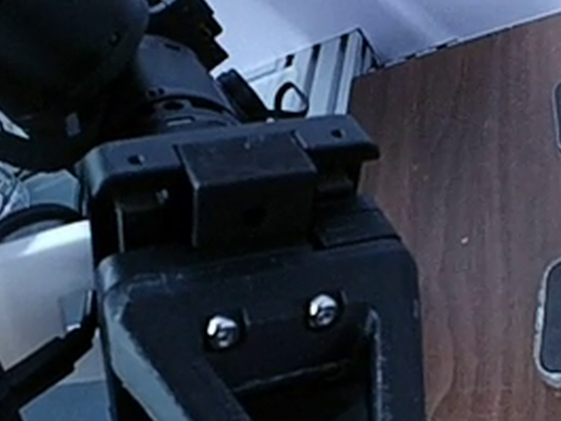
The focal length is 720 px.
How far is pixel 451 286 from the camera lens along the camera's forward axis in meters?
0.409

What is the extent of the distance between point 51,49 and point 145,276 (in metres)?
0.080

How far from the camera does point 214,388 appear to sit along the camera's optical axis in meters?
0.129

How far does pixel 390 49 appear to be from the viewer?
2.139 feet

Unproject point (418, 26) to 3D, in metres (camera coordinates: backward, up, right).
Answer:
(-0.625, 0.166, 0.123)

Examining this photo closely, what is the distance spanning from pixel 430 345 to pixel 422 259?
63 millimetres

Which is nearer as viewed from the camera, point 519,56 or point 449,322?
point 449,322

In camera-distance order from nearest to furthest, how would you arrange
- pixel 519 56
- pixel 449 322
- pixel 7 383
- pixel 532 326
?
pixel 7 383
pixel 532 326
pixel 449 322
pixel 519 56

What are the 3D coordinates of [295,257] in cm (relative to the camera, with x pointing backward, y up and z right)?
(-15.0, -1.0, 0.3)

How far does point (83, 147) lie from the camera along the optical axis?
213mm

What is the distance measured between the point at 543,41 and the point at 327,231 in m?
0.415

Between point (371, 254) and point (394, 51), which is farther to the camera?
point (394, 51)

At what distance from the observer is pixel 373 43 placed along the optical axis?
65.2cm

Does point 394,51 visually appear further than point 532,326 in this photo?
Yes

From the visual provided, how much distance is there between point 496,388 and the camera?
352 millimetres

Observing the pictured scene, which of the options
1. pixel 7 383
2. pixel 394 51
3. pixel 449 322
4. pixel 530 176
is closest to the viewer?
pixel 7 383

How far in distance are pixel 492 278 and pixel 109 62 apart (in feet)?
0.898

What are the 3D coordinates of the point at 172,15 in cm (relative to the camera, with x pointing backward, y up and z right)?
(-26.0, 7.3, -3.9)

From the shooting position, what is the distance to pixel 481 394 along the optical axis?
35.4 centimetres

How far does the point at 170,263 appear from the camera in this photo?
14.4cm

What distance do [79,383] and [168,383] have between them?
1.458ft

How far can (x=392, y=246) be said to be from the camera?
0.155 metres
